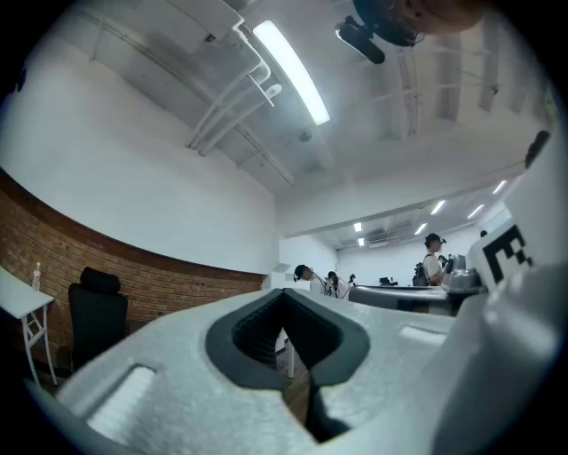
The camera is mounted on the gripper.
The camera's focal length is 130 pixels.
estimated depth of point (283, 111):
1514 mm
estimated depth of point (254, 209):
2318 mm
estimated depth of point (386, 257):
5725 mm
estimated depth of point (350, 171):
2160 mm
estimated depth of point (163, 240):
1046 mm
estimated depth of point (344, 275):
6556 mm
